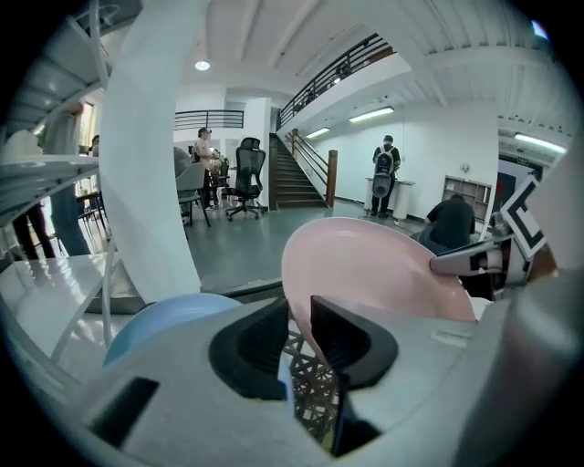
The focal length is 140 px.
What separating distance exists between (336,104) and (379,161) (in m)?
1.674

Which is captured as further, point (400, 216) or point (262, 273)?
point (400, 216)

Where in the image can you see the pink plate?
(365, 275)

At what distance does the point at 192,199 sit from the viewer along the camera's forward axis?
1321 mm

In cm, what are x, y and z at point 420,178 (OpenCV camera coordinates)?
(251.5, -105.4, 213.8)

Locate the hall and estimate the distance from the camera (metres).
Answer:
(247, 240), 1.332 metres

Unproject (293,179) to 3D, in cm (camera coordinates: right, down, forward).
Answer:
(-8.0, -128.8, 335.6)

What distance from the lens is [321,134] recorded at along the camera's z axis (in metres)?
4.425

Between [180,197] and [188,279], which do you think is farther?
[180,197]

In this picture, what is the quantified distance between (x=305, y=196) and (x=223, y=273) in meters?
2.536

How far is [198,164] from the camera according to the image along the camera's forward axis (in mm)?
1180

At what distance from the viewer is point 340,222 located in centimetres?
17.3

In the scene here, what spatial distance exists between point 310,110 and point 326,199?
2.500m

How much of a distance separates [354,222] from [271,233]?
55.38 inches

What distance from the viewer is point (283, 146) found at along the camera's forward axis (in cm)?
454.1

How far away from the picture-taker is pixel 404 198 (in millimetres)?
2205

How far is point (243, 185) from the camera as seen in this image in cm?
176.6

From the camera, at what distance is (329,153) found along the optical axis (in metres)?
2.657

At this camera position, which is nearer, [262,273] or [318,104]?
[262,273]
